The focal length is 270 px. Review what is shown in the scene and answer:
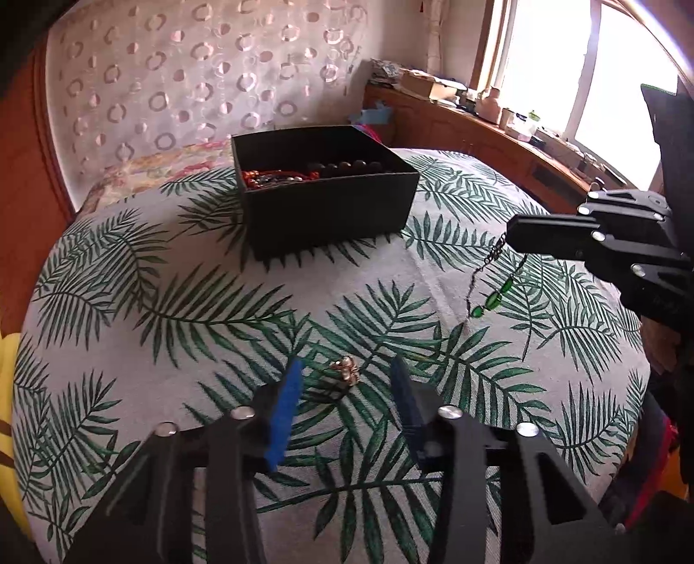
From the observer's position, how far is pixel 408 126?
153.6cm

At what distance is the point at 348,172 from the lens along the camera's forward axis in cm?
21.5

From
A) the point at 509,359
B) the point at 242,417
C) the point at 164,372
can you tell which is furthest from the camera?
the point at 509,359

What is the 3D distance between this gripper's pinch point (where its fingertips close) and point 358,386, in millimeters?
16

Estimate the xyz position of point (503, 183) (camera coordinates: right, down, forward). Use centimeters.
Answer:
(25.5, -18.3, 35.2)

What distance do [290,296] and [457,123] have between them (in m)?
1.594

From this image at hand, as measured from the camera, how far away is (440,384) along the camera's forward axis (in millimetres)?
139

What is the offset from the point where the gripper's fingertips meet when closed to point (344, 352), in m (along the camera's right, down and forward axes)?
(-0.001, -0.003, 0.017)

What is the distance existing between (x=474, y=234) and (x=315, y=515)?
0.263 metres

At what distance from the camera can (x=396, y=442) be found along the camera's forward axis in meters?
0.117

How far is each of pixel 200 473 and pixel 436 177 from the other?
380mm

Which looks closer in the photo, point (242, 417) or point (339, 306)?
point (242, 417)

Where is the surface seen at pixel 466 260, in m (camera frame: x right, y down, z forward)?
(0.103, -0.031, 0.212)

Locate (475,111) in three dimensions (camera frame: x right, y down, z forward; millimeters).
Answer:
(848, -1210, 1291)

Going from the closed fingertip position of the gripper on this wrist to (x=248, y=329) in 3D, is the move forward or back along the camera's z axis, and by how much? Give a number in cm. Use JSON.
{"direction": "forward", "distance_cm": 1.9}

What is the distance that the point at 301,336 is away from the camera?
0.151 metres

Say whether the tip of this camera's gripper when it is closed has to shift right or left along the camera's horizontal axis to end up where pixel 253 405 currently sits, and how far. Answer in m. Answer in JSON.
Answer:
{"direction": "left", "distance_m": 0.030}

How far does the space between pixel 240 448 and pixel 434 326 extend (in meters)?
0.138

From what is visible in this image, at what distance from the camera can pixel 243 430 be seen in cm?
6.6

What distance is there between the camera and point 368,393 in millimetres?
133

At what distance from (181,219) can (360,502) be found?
0.260 metres

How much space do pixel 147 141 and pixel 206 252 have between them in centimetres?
199.6

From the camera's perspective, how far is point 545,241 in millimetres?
100

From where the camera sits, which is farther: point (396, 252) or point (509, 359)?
point (396, 252)

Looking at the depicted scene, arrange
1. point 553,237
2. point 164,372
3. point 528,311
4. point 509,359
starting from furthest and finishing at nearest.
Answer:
point 528,311, point 509,359, point 164,372, point 553,237

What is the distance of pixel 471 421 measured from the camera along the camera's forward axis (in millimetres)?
70
